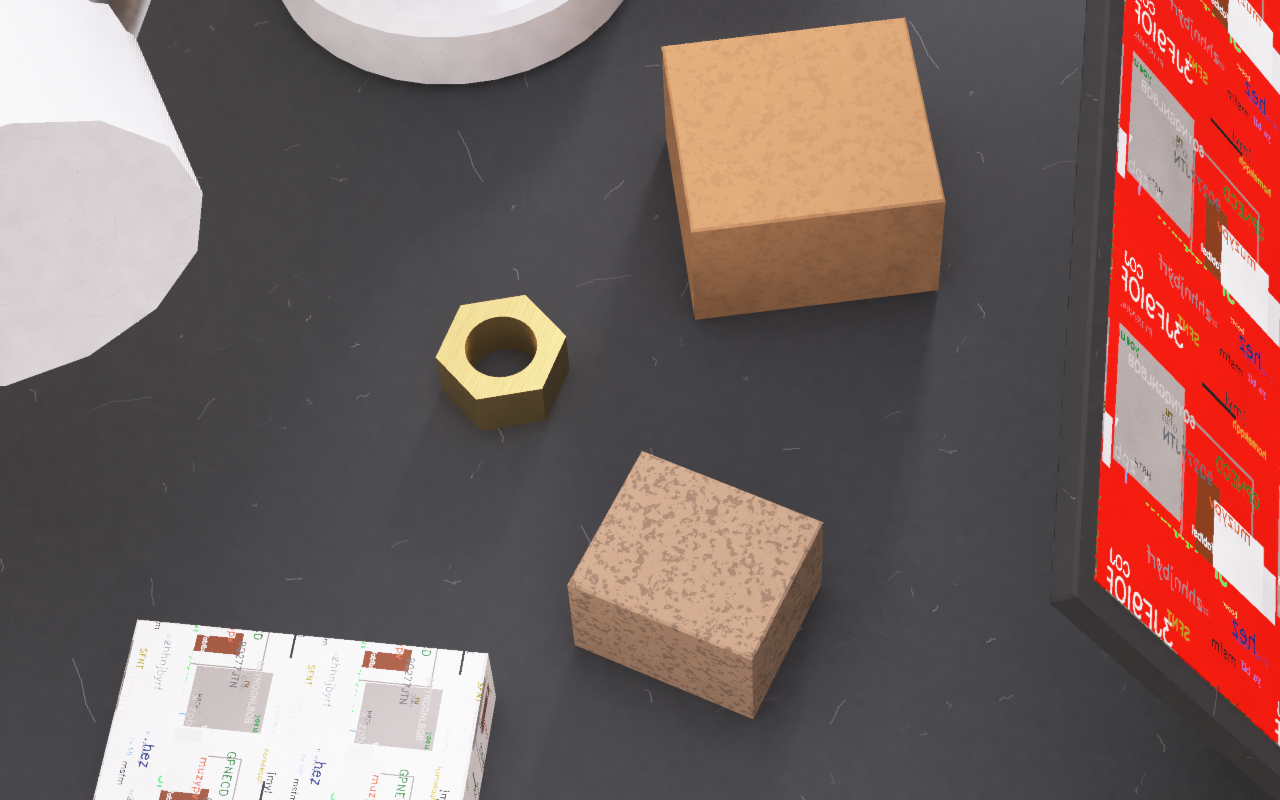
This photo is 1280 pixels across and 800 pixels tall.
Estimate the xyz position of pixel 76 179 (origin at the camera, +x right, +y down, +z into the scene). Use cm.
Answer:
(-14.6, -5.7, 76.5)

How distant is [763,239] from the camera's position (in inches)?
38.76

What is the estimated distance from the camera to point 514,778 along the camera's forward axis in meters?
0.93

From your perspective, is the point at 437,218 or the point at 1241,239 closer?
the point at 1241,239

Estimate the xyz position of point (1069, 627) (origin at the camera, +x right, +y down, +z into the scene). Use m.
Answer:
(0.138, 0.073, 0.952)

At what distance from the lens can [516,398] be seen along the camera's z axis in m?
0.99

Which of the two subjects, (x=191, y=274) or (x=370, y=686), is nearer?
(x=370, y=686)

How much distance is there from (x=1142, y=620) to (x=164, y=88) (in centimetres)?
46.9

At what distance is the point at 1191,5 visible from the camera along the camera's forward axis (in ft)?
2.94

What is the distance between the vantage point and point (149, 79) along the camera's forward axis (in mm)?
802

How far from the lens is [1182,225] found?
2.797ft

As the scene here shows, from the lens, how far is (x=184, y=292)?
3.397 feet

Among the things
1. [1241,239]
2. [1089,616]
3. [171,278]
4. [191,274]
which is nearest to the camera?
[1089,616]

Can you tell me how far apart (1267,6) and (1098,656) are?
0.706ft

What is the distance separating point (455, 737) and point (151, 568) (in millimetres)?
136

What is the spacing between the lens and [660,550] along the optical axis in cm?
92.5

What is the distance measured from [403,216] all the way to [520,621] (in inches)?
6.67
